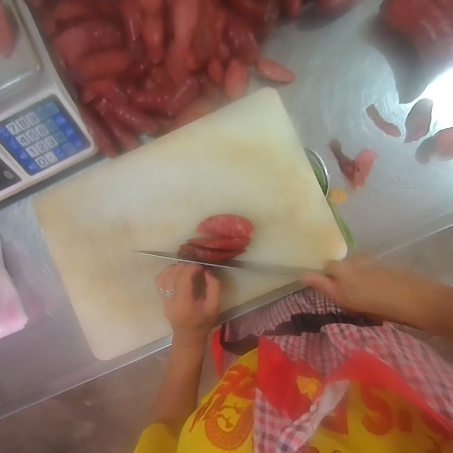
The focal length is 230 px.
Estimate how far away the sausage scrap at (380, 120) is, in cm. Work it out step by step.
Edge pixels: (366, 107), (398, 137)
Physical span ≈ 6.9 cm
Span in pixels = √((398 − 366)² + (137 − 107)²) = 44 px
Distance from the camera = focal length × physical span / span in pixels = 230 × 6.9 / 44 = 36.1 cm
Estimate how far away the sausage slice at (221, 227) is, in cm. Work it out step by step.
Edge pixels: (198, 224), (254, 230)
Physical span ≈ 8.6 cm
Span in pixels = √((254 − 198)² + (230 − 224)²) = 56 px
Distance from the camera = focal length × physical span / span in pixels = 230 × 8.6 / 56 = 35.3 cm
